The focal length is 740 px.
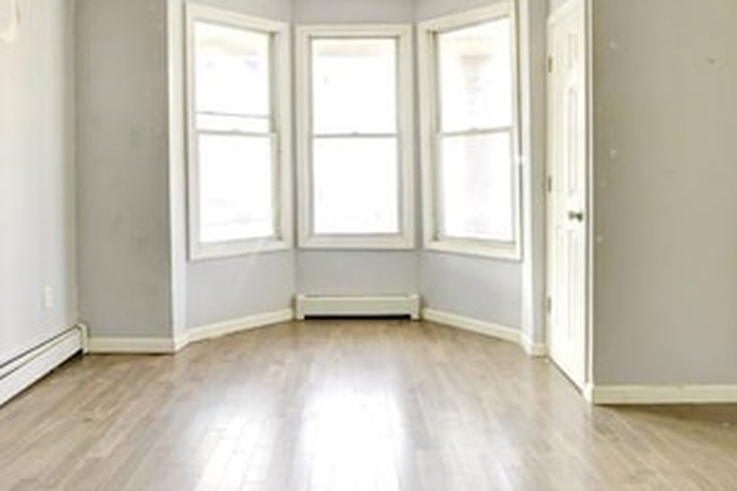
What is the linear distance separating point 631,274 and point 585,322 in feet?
1.08

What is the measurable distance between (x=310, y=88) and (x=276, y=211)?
3.12 feet

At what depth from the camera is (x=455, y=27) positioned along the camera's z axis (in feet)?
16.8

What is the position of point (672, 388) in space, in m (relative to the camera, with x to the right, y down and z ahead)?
(1.48, 0.68, 3.68)

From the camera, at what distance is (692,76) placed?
355cm

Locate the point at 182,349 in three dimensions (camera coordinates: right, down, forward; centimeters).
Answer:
(-118, 65, 476)

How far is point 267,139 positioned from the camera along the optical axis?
17.6ft

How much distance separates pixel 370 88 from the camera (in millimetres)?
5467

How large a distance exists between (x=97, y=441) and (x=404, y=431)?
1304 millimetres

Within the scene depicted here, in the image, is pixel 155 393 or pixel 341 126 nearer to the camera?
pixel 155 393

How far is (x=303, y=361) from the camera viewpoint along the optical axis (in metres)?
4.47

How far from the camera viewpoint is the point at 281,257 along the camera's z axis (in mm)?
5508

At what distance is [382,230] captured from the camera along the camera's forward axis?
18.2 ft

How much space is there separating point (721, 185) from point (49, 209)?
3651 mm

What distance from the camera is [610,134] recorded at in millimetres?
3597

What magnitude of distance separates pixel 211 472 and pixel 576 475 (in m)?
1.36

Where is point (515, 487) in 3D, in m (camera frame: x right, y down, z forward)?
(0.52, 0.85, 2.72)

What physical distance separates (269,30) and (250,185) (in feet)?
3.74

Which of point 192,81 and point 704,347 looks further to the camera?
point 192,81

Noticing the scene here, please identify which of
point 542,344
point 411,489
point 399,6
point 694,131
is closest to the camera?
point 411,489

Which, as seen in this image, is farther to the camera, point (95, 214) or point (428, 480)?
point (95, 214)

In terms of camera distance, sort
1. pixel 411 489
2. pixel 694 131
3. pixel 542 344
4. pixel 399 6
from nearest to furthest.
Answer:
1. pixel 411 489
2. pixel 694 131
3. pixel 542 344
4. pixel 399 6

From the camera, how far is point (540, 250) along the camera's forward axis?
14.8 ft
